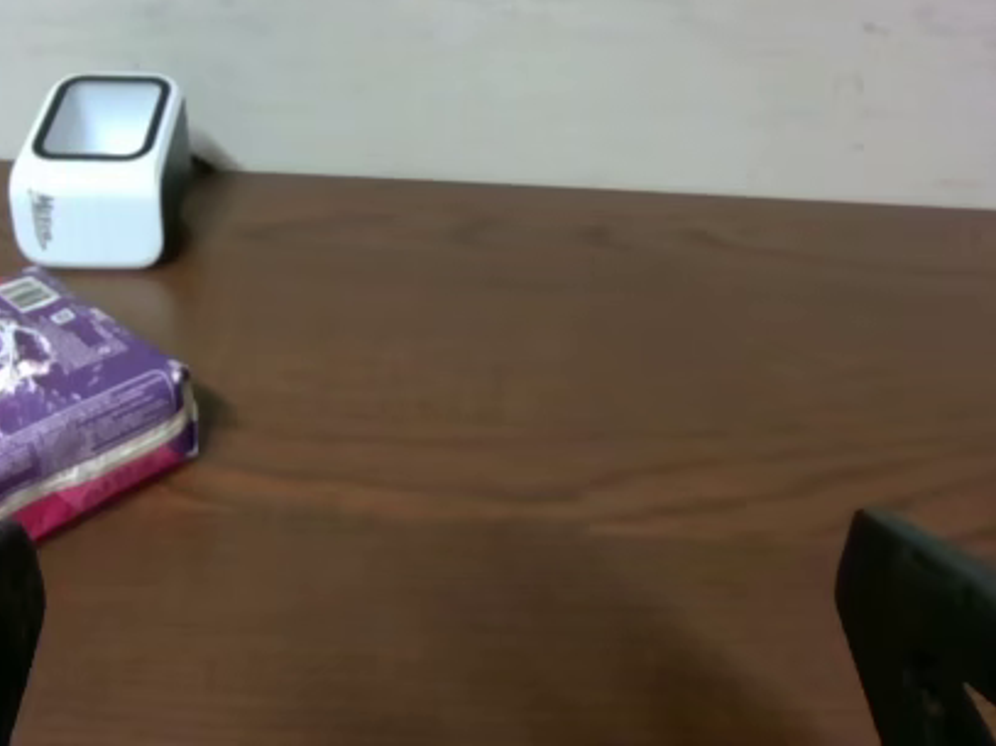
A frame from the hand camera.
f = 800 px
1. Tell the distance of the fingers tips to the printed barcode seen at column 28, row 294.
0.313 meters.
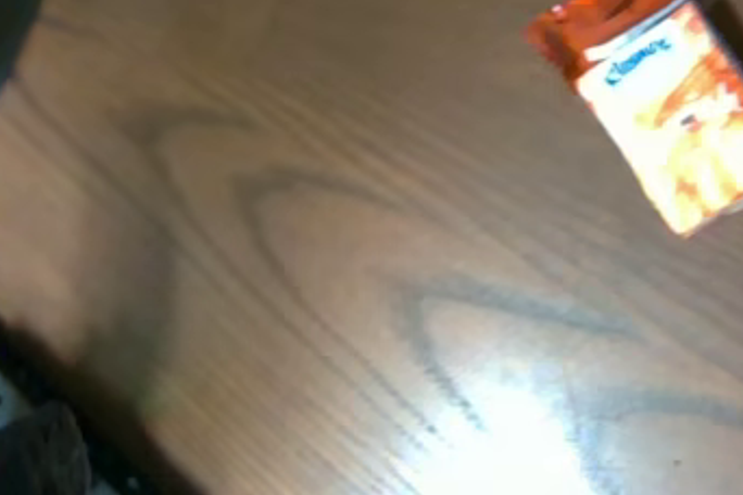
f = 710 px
2. Tell the distance of the fingers tips to the orange-and-white packet.
0.195 meters.
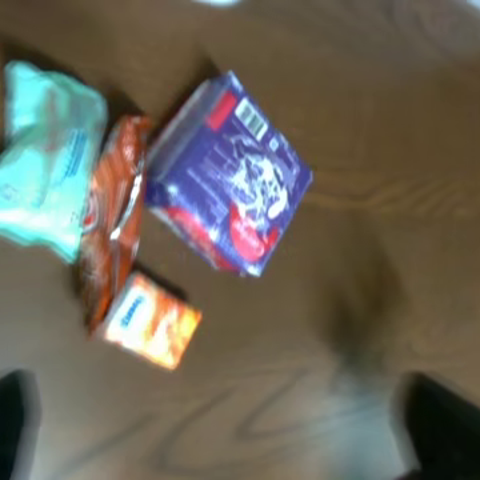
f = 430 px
3. Tell the distance of the fingers tips to the green packet seen at column 26, row 207.
0.223 meters.
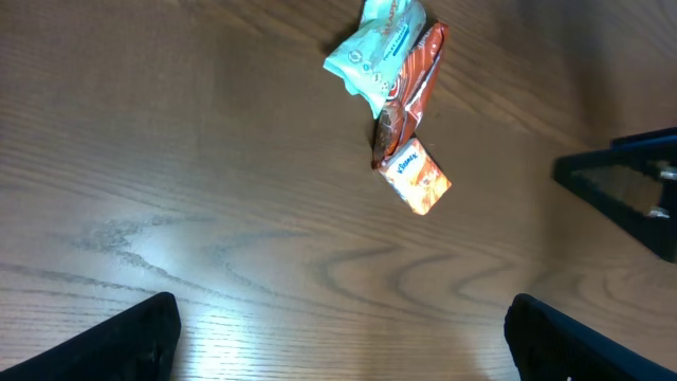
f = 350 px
4. Tell the distance of the fingers tips to the red wrapper seen at column 400, row 116.
0.298 meters.
